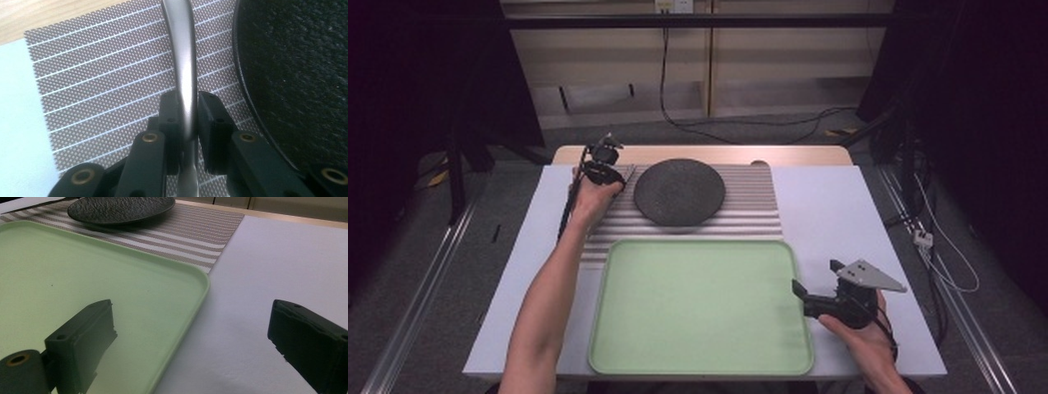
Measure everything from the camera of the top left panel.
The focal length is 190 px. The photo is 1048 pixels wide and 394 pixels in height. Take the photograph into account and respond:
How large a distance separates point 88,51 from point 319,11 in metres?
0.163

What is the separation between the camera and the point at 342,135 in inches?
4.50

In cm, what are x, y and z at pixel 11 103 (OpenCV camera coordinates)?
(-10.7, 0.3, 12.4)

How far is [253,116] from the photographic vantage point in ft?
0.353

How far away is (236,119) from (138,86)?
68mm

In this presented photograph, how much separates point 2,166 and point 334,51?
0.224 meters

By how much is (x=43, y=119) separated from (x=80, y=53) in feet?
0.166

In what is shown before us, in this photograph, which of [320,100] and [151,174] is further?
[320,100]

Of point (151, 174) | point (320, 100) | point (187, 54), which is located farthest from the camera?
point (320, 100)

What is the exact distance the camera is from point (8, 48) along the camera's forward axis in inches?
5.18

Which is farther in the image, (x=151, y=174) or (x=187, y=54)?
(x=187, y=54)

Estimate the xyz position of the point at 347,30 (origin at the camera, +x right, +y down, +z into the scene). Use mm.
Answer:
(117, -46, 132)

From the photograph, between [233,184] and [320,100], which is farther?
[320,100]

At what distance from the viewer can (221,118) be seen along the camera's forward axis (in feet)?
0.256

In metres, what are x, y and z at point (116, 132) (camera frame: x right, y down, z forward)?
(-0.037, 0.022, 0.123)

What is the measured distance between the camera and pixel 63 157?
0.389ft

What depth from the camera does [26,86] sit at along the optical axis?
0.415ft

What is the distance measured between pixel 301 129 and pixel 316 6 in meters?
0.088

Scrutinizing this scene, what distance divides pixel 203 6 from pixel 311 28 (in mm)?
74

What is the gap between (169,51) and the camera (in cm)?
13.6

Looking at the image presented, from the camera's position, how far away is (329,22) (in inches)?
5.22

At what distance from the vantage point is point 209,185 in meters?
0.104

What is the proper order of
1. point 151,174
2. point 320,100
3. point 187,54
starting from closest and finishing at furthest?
point 151,174 → point 187,54 → point 320,100
